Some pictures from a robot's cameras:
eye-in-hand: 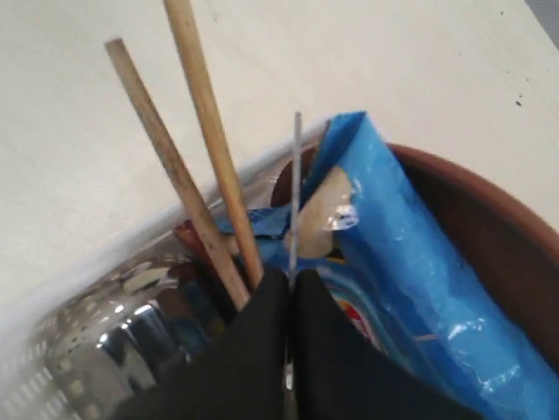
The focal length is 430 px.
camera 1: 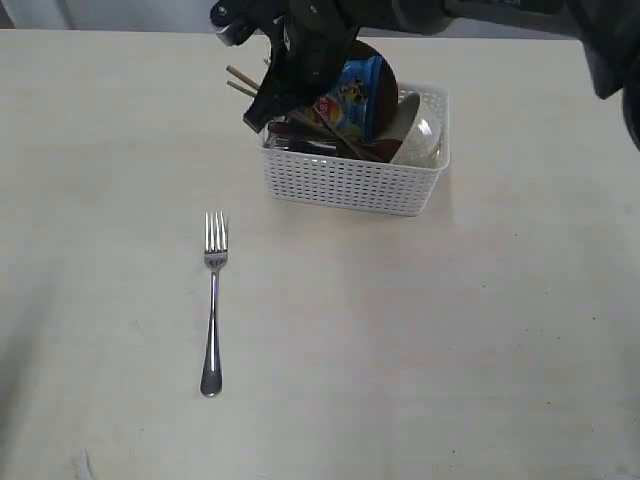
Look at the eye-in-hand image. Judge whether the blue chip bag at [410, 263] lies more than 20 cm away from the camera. no
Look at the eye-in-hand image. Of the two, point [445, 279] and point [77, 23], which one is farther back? Of point [445, 279] and point [77, 23], the one with the larger depth is point [77, 23].
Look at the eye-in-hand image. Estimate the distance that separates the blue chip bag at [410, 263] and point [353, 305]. As the crow flies, the blue chip bag at [410, 263] to point [353, 305] is 3.5 cm.
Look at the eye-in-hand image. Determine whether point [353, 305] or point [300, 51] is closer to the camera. Between point [353, 305] and point [300, 51], the one that comes first in depth is point [353, 305].
